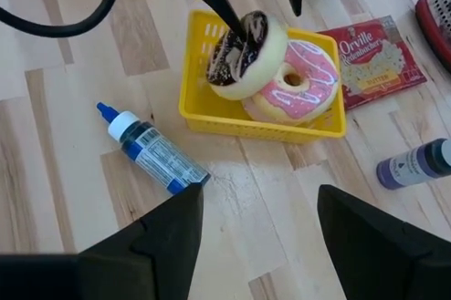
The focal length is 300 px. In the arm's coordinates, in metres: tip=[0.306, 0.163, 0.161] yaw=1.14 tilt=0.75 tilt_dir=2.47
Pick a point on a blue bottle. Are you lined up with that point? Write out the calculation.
Blue bottle: pixel (147, 147)
Spot straight below the gripper: (204, 232)
Offset right in the picture ≈ -0.056 m
Offset up in the picture ≈ 0.066 m
Picture right, in the arm's axes = (cos(yaw), sin(yaw)) = (cos(1.14), sin(1.14)) = (0.418, 0.909)
Picture up, in the arm's axes = (-sin(yaw), cos(yaw)) = (-0.909, 0.418)
Move = offset right * picture right + offset up * picture up = -0.056 * (0.418, 0.909) + 0.066 * (-0.909, 0.418) = (-0.083, -0.023) m
Target = tip + move = (0.306, 0.163) + (-0.083, -0.023) = (0.223, 0.140) m
Length of the move = sqrt((-0.083)^2 + (-0.023)^2) = 0.086 m
Lined up (within 0.02 m)? 0.086 >= 0.02, so no
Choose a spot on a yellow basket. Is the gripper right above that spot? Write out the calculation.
Yellow basket: pixel (198, 102)
Spot straight below the gripper: (204, 232)
Offset right in the picture ≈ -0.012 m
Offset up in the picture ≈ 0.131 m
Picture right, in the arm's axes = (cos(yaw), sin(yaw)) = (cos(1.14), sin(1.14)) = (0.418, 0.909)
Picture up, in the arm's axes = (-sin(yaw), cos(yaw)) = (-0.909, 0.418)
Move = offset right * picture right + offset up * picture up = -0.012 * (0.418, 0.909) + 0.131 * (-0.909, 0.418) = (-0.124, 0.044) m
Target = tip + move = (0.306, 0.163) + (-0.124, 0.044) = (0.182, 0.207) m
Length of the move = sqrt((-0.124)^2 + 0.044^2) = 0.132 m
Lined up (within 0.02 m)? 0.132 >= 0.02, so no
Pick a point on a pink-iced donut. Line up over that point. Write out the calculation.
Pink-iced donut: pixel (295, 98)
Spot straight below the gripper: (204, 232)
Offset right in the picture ≈ 0.066 m
Offset up in the picture ≈ 0.110 m
Picture right, in the arm's axes = (cos(yaw), sin(yaw)) = (cos(1.14), sin(1.14)) = (0.418, 0.909)
Picture up, in the arm's axes = (-sin(yaw), cos(yaw)) = (-0.909, 0.418)
Move = offset right * picture right + offset up * picture up = 0.066 * (0.418, 0.909) + 0.110 * (-0.909, 0.418) = (-0.072, 0.106) m
Target = tip + move = (0.306, 0.163) + (-0.072, 0.106) = (0.234, 0.269) m
Length of the move = sqrt((-0.072)^2 + 0.106^2) = 0.128 m
Lined up already (within 0.02 m)? 0.128 >= 0.02, so no
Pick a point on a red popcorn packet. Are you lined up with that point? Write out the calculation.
Red popcorn packet: pixel (381, 71)
Spot straight below the gripper: (204, 232)
Offset right in the picture ≈ 0.216 m
Offset up in the picture ≈ 0.199 m
Picture right, in the arm's axes = (cos(yaw), sin(yaw)) = (cos(1.14), sin(1.14)) = (0.418, 0.909)
Picture up, in the arm's axes = (-sin(yaw), cos(yaw)) = (-0.909, 0.418)
Move = offset right * picture right + offset up * picture up = 0.216 * (0.418, 0.909) + 0.199 * (-0.909, 0.418) = (-0.091, 0.280) m
Target = tip + move = (0.306, 0.163) + (-0.091, 0.280) = (0.215, 0.443) m
Length of the move = sqrt((-0.091)^2 + 0.280^2) = 0.294 m
Lined up (within 0.02 m)? 0.294 >= 0.02, so no
